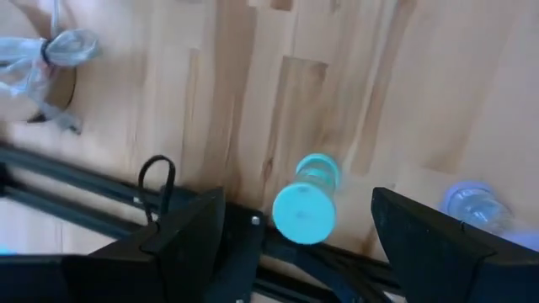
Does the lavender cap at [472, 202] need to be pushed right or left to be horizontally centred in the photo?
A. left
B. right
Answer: A.
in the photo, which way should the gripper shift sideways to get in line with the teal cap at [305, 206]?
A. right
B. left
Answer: A.
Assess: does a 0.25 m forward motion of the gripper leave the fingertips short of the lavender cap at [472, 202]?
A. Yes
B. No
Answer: B.
